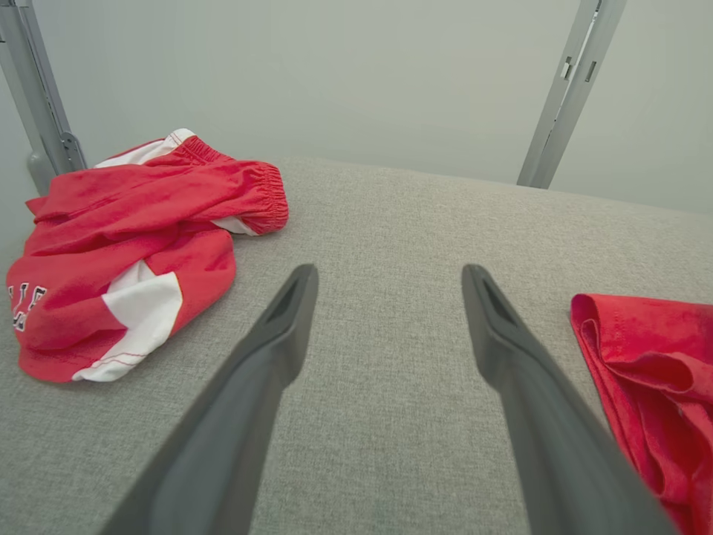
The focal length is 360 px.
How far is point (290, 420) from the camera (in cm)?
18.5
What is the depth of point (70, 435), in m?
0.167
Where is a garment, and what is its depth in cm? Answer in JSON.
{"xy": [124, 268], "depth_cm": 21.7}
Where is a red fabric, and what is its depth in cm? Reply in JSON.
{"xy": [695, 365], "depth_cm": 18.7}
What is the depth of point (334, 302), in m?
0.246
